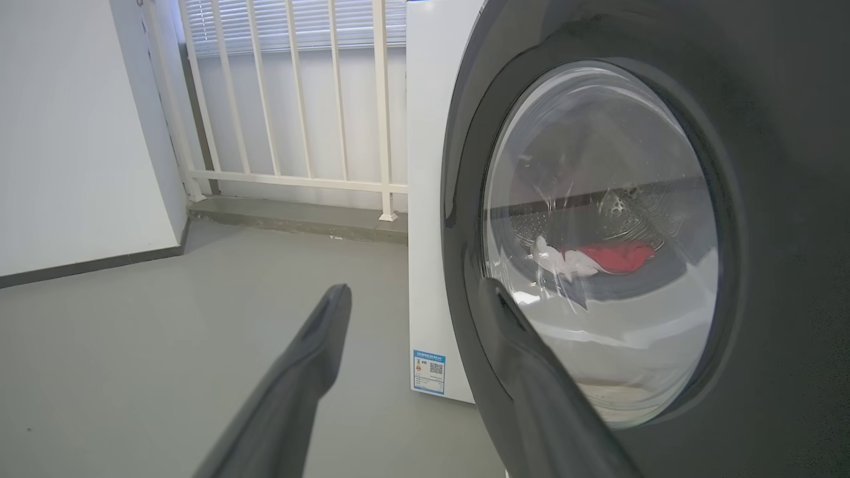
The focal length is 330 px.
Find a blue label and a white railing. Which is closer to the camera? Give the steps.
Blue label: at (428, 371), depth ≈ 62.7 cm
White railing: at (298, 100), depth ≈ 114.8 cm
Depths: 62.7 < 114.8
Closer: blue label
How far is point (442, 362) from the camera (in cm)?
60.8
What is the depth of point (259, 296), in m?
0.961
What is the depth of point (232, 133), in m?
1.305
